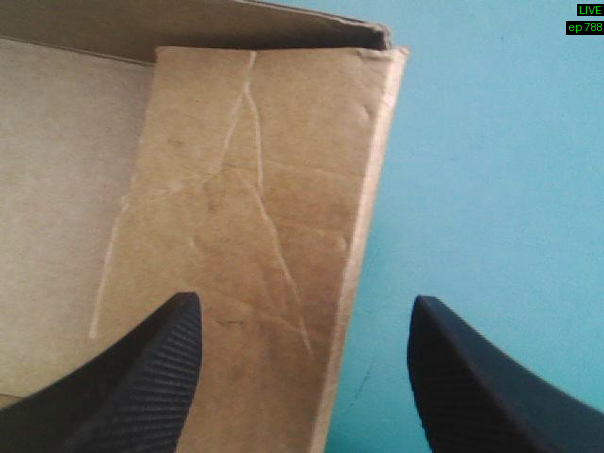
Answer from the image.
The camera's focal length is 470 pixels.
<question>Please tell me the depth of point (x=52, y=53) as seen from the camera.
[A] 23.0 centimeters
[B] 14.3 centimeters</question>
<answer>[A] 23.0 centimeters</answer>
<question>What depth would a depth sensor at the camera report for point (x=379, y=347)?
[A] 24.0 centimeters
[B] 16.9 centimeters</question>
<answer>[A] 24.0 centimeters</answer>
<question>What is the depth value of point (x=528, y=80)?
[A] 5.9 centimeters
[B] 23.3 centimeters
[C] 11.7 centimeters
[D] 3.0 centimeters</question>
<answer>[B] 23.3 centimeters</answer>
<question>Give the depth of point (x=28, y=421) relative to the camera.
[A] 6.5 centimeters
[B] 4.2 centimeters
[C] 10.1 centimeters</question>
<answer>[A] 6.5 centimeters</answer>
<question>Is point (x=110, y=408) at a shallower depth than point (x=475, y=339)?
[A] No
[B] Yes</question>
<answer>[B] Yes</answer>
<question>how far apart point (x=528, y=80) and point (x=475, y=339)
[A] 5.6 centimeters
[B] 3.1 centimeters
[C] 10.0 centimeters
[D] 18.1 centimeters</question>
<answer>[D] 18.1 centimeters</answer>
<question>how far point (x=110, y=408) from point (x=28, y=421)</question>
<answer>1.1 centimeters.</answer>
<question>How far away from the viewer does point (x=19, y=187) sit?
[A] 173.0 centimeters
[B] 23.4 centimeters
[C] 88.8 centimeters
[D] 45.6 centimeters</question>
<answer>[B] 23.4 centimeters</answer>
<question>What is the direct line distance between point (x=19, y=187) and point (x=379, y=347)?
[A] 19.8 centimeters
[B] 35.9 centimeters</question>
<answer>[A] 19.8 centimeters</answer>
